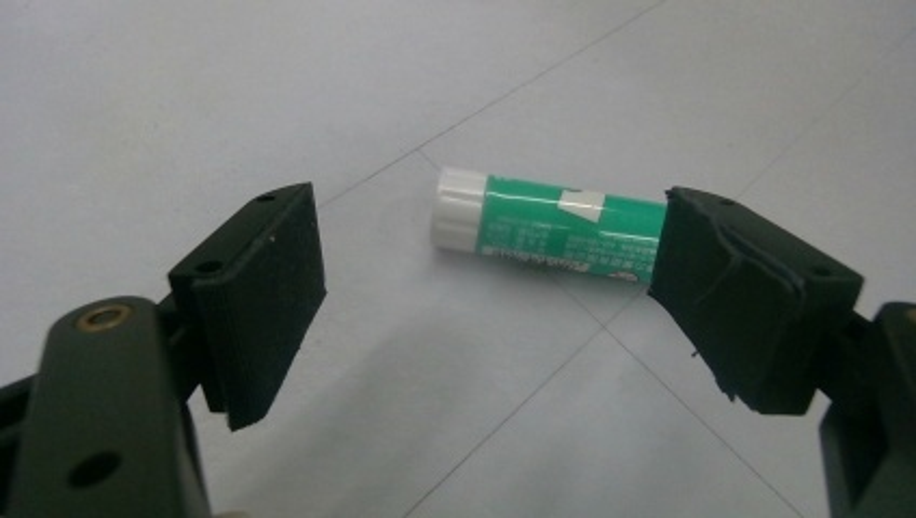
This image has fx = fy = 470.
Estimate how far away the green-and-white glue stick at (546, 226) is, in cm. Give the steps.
True size ≈ 2.4 cm
Edges: (540, 265), (553, 186)
Size in pixels = √((553 - 540)² + (265 - 186)²) = 80 px
Distance from the camera = focal length × true size / size in pixels = 470 × 2.4 / 80 = 14.1 cm
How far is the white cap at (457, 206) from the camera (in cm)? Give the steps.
True size ≈ 2.4 cm
Edges: (451, 247), (464, 170)
Size in pixels = √((464 - 451)² + (247 - 170)²) = 78 px
Distance from the camera = focal length × true size / size in pixels = 470 × 2.4 / 78 = 14.5 cm
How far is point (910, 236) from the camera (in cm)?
17.2
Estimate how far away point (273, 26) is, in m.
0.209
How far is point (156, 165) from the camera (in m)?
0.168
